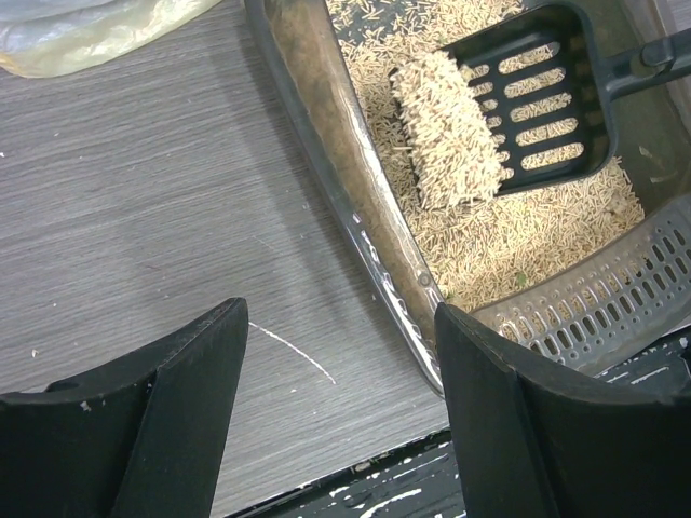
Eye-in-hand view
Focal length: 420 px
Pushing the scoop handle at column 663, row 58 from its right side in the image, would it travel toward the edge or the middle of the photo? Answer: The middle
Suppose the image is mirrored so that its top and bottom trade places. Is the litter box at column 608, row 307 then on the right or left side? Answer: Right
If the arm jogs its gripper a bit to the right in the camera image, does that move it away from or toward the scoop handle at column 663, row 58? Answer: Toward
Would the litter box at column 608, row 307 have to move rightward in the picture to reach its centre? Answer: No
